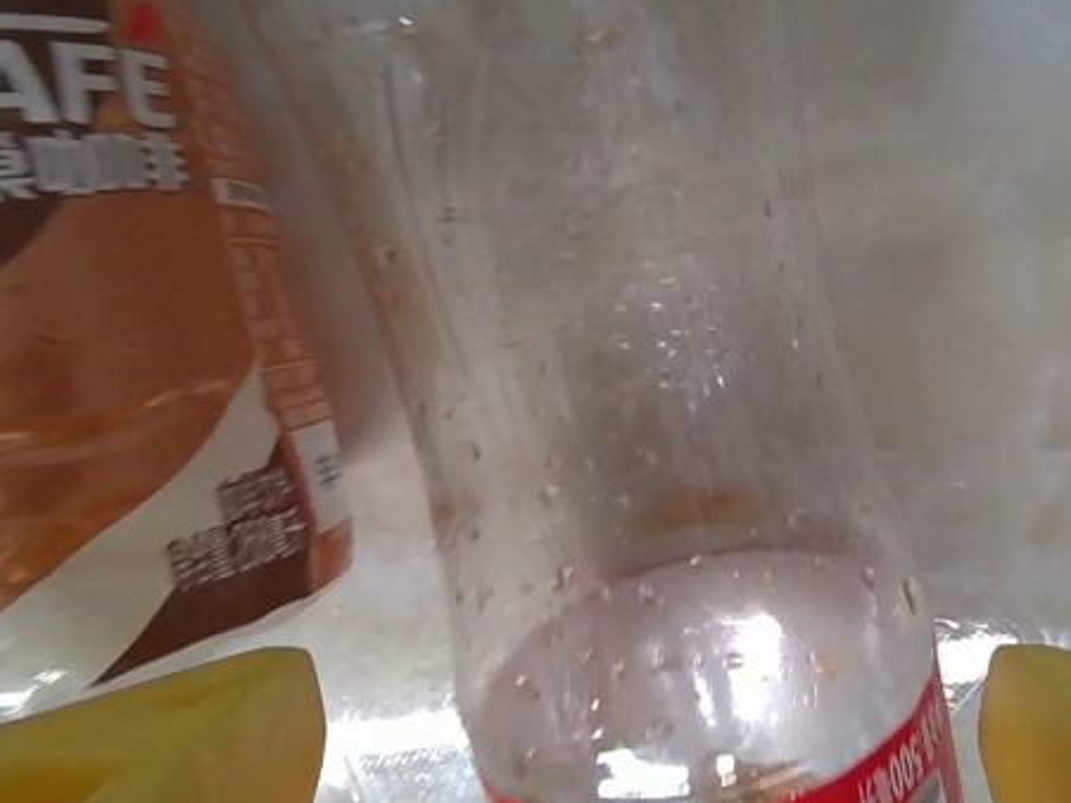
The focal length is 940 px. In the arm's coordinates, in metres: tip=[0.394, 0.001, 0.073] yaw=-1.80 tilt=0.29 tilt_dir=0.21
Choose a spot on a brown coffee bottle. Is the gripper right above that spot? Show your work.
Brown coffee bottle: pixel (53, 355)
Where the gripper would land: (696, 488)
Offset right in the image ≈ -0.065 m
Offset up in the image ≈ 0.032 m
Image right, in the arm's axes = (cos(yaw), sin(yaw)) = (cos(-1.80), sin(-1.80)) = (-0.227, -0.974)
Image up, in the arm's axes = (-sin(yaw), cos(yaw)) = (0.974, -0.227)
Move = offset right * image right + offset up * image up = -0.065 * (-0.227, -0.974) + 0.032 * (0.974, -0.227) = (0.046, 0.056) m
Target = tip + move = (0.394, 0.001) + (0.046, 0.056) = (0.440, 0.057) m
Distance to move = sqrt(0.046^2 + 0.056^2) = 0.072 m
Lined up (within 0.02 m)? 0.072 >= 0.02, so no
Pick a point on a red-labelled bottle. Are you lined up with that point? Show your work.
Red-labelled bottle: pixel (670, 426)
Where the gripper would land: (696, 488)
Offset right in the image ≈ -0.004 m
Offset up in the image ≈ 0.010 m
Image right, in the arm's axes = (cos(yaw), sin(yaw)) = (cos(-1.80), sin(-1.80)) = (-0.227, -0.974)
Image up, in the arm's axes = (-sin(yaw), cos(yaw)) = (0.974, -0.227)
Move = offset right * image right + offset up * image up = -0.004 * (-0.227, -0.974) + 0.010 * (0.974, -0.227) = (0.011, 0.002) m
Target = tip + move = (0.394, 0.001) + (0.011, 0.002) = (0.405, 0.003) m
Distance to move = sqrt(0.011^2 + 0.002^2) = 0.011 m
Lined up (within 0.02 m)? 0.011 < 0.02, so yes
